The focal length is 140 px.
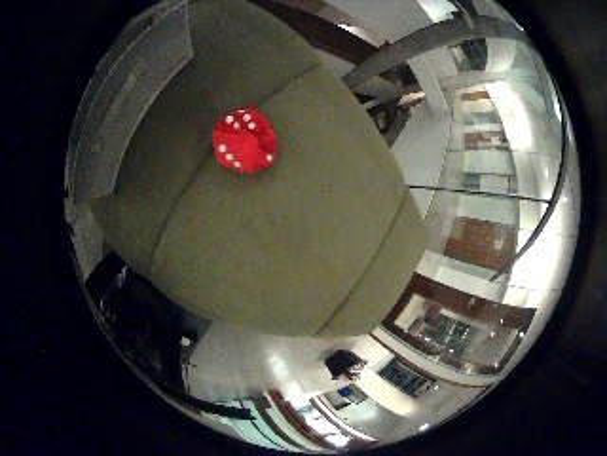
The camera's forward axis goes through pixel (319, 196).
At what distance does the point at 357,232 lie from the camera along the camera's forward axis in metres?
0.42

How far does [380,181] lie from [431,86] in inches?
181.90

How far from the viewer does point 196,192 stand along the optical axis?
0.21 m

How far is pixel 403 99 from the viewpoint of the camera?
4.44m

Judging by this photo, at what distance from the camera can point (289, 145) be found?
0.29 meters

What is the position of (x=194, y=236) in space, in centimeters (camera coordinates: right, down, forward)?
(-24.7, 8.6, 21.1)

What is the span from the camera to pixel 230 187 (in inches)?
9.58

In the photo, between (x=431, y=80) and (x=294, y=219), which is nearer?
(x=294, y=219)

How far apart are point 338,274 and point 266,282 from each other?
217 mm

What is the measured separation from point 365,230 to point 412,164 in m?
2.81

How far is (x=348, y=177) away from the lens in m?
0.38

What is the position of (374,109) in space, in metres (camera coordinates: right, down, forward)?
(2.017, -3.146, 4.794)

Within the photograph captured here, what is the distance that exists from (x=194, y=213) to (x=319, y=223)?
0.902 ft

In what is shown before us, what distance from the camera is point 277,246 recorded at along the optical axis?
300mm

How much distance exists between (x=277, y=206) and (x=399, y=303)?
1.96 metres

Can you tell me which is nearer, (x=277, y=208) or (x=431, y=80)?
(x=277, y=208)

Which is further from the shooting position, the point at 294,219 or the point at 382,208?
the point at 382,208

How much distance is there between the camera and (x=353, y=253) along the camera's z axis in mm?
425

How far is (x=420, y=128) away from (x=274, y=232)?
437.8cm

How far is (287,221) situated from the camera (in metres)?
0.31

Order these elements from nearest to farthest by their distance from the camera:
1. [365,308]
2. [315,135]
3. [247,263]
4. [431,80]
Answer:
[247,263] → [315,135] → [365,308] → [431,80]

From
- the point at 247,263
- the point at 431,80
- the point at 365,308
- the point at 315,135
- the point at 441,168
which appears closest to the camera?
the point at 247,263

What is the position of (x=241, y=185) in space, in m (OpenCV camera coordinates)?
(-0.154, -0.013, 0.254)
